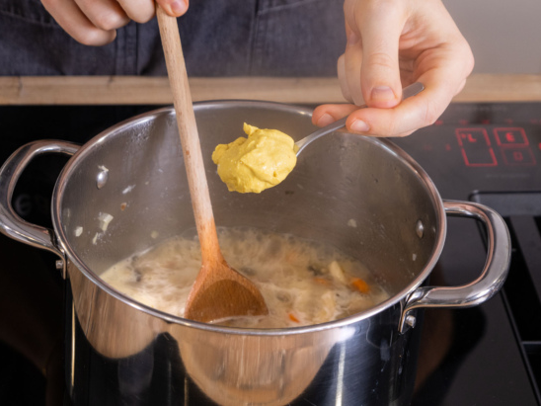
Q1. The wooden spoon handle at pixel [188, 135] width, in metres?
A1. 0.011 m

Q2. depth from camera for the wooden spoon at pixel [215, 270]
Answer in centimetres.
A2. 66.9 cm

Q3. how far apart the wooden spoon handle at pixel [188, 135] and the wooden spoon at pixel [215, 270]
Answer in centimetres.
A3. 9.2 cm

